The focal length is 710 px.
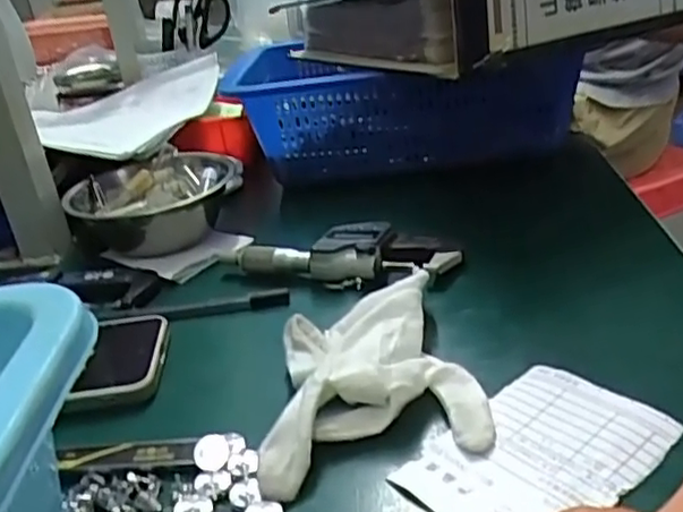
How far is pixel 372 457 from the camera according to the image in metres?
0.31

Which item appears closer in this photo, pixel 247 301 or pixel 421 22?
pixel 247 301

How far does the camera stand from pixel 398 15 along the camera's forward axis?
56.5cm

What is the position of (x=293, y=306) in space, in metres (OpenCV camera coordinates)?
(-0.030, 0.032, 0.454)

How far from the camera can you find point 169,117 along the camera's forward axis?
750 millimetres

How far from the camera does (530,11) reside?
0.48 meters

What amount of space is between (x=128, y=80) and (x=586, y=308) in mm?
608

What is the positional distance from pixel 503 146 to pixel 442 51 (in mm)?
121

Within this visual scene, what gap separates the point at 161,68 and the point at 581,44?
1.536ft

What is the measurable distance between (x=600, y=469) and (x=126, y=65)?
70.1 centimetres

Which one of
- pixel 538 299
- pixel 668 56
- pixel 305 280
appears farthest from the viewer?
pixel 668 56

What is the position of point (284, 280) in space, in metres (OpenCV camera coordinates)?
(-0.038, 0.016, 0.483)

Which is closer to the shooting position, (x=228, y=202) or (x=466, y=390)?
(x=466, y=390)

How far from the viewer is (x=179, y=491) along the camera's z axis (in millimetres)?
305

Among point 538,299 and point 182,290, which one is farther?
point 182,290

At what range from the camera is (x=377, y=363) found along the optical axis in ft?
1.07

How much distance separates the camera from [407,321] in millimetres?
365

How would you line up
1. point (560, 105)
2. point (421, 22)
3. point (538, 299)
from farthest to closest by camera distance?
point (560, 105) → point (421, 22) → point (538, 299)

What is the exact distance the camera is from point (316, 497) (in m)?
0.30

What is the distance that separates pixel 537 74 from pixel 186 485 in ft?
1.28

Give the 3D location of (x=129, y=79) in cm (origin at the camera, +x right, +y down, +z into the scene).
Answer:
(-24.3, -20.2, 82.1)

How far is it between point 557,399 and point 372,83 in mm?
328

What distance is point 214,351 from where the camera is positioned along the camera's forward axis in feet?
1.37
